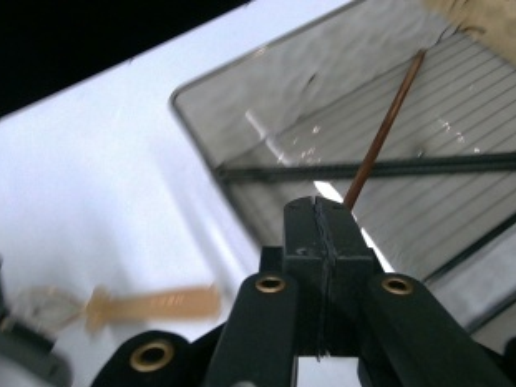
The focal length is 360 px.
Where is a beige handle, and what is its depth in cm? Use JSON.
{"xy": [193, 303], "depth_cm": 20.4}
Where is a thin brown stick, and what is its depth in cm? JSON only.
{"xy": [375, 142], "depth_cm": 24.6}
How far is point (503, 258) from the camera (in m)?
0.206
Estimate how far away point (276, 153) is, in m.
0.263
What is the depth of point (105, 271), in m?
0.237
